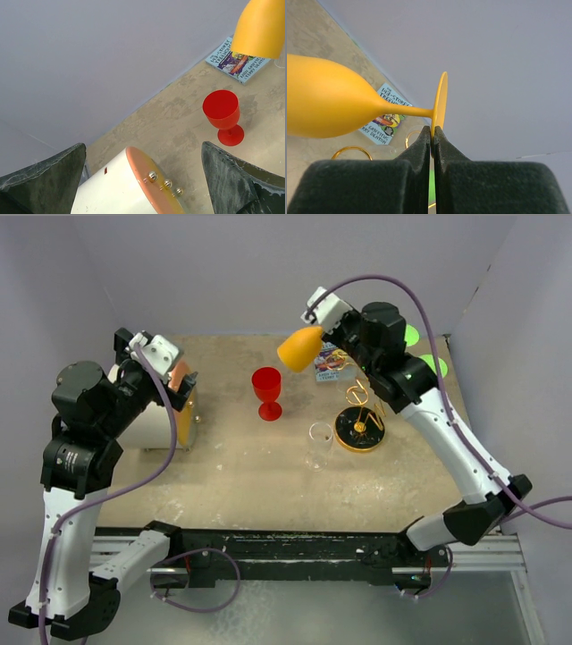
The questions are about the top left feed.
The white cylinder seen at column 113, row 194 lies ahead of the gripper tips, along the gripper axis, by 47 millimeters.
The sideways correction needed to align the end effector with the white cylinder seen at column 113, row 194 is 63 millimeters to the left.
